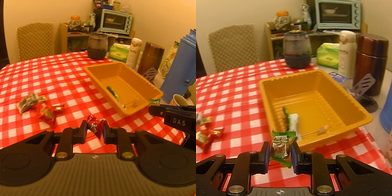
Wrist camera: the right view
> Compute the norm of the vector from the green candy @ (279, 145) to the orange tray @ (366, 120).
225 mm.
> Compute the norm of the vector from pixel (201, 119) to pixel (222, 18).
1257 mm.
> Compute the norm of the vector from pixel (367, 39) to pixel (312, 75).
219 mm.
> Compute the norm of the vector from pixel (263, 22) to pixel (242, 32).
279 mm.
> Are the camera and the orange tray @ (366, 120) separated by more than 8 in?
Yes.
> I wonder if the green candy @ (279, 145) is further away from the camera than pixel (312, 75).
No.
